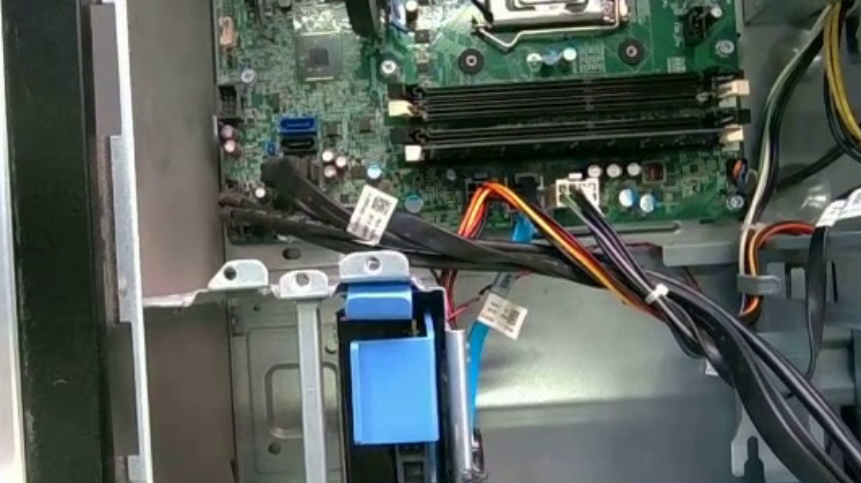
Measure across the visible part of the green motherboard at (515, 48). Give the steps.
Real size ≈ 24.2 cm
Opposite edges: (218, 48), (736, 48)
Size in pixels = 736 − 218 = 518 px
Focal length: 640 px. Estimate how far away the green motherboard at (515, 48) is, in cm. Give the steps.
Depth = focal length × real size ÷ size in pixels = 640 × 24.2 ÷ 518 = 29.9 cm
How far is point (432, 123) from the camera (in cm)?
29.3
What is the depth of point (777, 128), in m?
0.29
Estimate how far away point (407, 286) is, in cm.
16.0
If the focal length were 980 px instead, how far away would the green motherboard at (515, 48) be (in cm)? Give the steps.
Depth = focal length × real size ÷ size in pixels = 980 × 24.2 ÷ 518 = 45.8 cm
